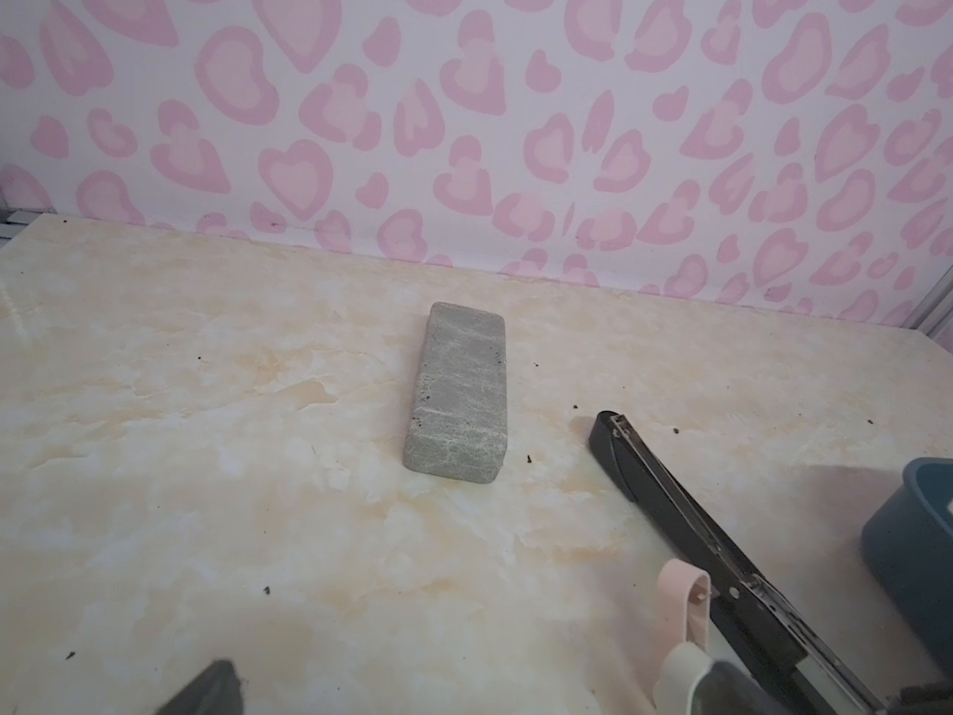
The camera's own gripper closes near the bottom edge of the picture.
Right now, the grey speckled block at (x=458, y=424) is 22.4 centimeters from the gripper tips.
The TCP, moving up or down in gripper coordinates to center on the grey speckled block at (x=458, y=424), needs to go 5.9 centimeters down.
